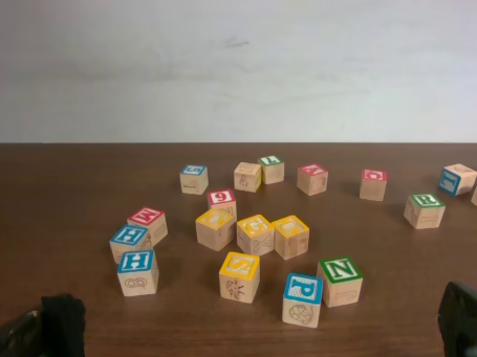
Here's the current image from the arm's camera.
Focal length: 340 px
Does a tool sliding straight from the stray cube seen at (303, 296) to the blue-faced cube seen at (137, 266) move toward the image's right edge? no
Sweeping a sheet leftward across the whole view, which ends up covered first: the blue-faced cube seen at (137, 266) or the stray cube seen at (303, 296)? the stray cube
